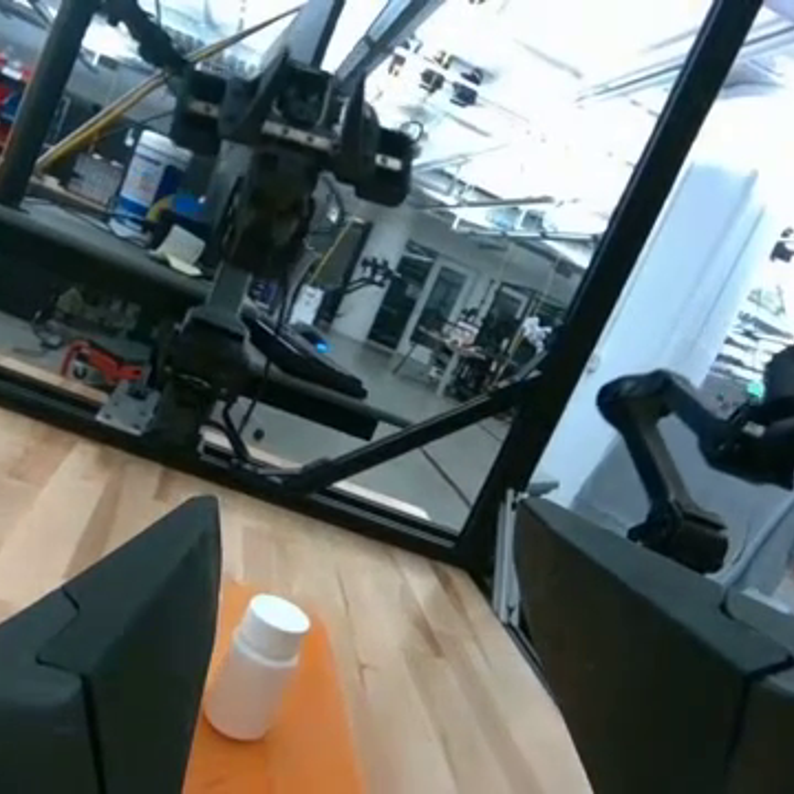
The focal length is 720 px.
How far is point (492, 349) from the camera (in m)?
4.76
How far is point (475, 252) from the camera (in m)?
4.80
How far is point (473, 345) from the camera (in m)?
4.77
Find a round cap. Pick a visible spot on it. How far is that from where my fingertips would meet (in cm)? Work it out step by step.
Where the fingertips would meet: at (372, 528), depth ≈ 11.0 cm
Round cap: at (272, 627), depth ≈ 39.1 cm
Forward = object depth - fingertip depth = 39.1 - 11.0 = 28.1 cm
Right of the fingertips ≈ -2.9 cm
Down from the fingertips ≈ 10.3 cm
Total distance = √(forward² + right² + down²) = √(28.1² + (-2.9)² + 10.3²) = 30.1 cm
